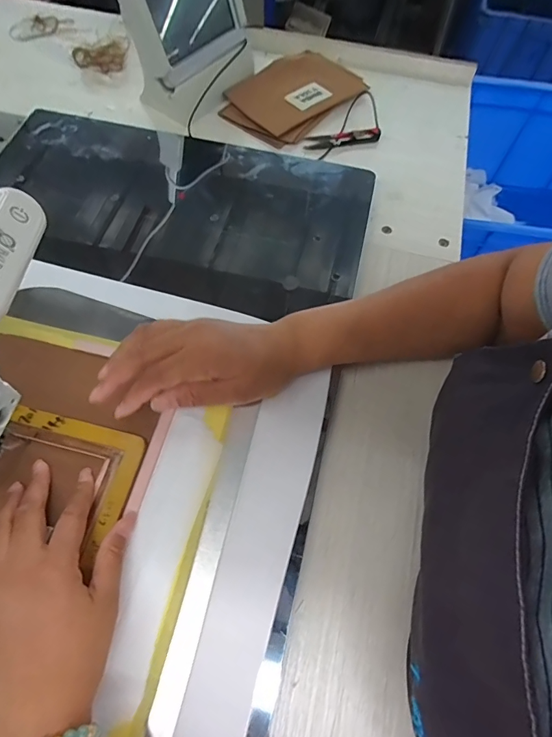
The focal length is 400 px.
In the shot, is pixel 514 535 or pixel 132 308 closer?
pixel 514 535

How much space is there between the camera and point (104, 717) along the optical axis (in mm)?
263

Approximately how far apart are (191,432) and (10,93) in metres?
0.608

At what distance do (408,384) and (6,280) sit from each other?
33.4 cm

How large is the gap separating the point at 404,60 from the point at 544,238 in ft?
1.117

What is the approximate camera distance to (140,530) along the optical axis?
314mm

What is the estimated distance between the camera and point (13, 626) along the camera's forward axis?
24.2 cm

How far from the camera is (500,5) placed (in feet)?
4.965

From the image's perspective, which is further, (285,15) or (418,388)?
(285,15)

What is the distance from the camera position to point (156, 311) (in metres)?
0.403

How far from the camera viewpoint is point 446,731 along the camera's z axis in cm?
19.8

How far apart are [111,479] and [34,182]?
389 mm

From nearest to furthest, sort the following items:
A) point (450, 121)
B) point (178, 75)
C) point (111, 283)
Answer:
point (111, 283) < point (178, 75) < point (450, 121)

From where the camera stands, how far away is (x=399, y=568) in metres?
0.322

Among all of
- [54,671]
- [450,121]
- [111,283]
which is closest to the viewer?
[54,671]

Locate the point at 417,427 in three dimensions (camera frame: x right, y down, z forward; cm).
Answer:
(13.3, 5.6, 37.6)

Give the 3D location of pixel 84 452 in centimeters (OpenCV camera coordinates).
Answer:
(-16.2, 7.1, 33.8)

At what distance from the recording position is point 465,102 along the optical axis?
580mm

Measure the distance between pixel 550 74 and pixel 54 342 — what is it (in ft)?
7.564

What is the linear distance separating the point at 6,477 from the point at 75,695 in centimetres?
17.1

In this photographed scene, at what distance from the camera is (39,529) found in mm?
283

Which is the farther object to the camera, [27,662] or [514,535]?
[27,662]

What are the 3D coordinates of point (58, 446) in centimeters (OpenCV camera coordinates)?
(-18.5, 6.7, 34.0)
